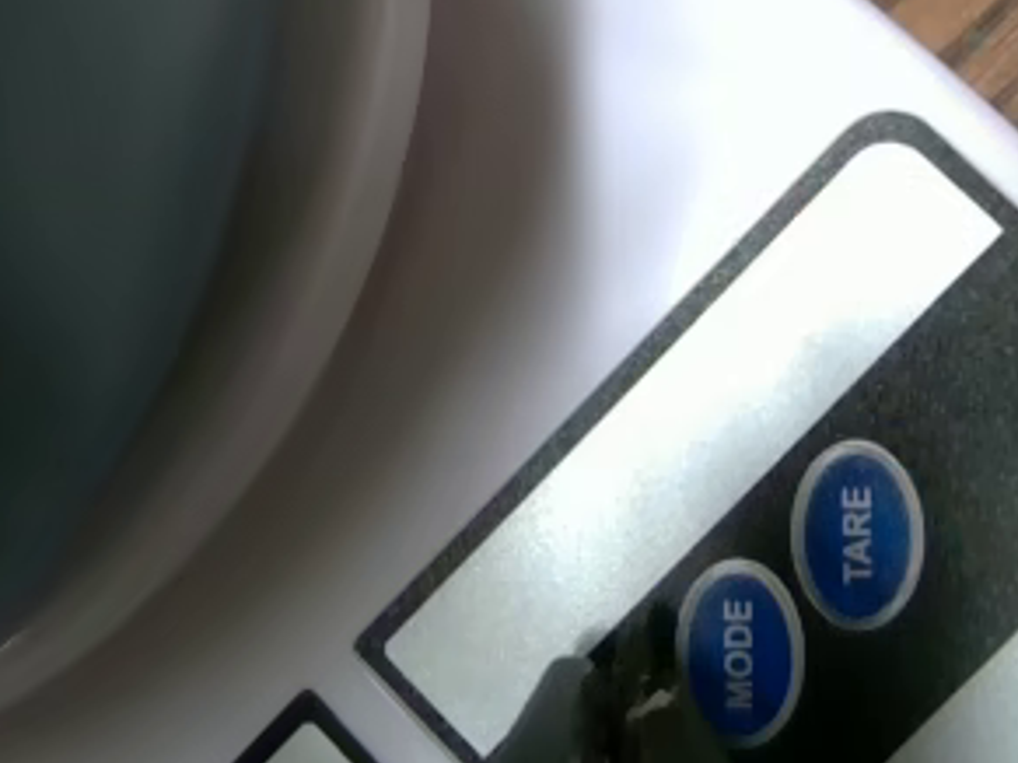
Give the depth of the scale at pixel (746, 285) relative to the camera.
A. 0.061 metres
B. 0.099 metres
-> B
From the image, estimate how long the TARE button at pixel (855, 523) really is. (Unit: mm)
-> 16 millimetres
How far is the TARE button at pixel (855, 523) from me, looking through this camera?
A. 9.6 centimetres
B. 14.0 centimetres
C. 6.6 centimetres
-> A
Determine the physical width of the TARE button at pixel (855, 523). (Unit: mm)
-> 11 millimetres
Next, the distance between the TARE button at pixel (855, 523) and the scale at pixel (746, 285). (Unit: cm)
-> 2.2 centimetres
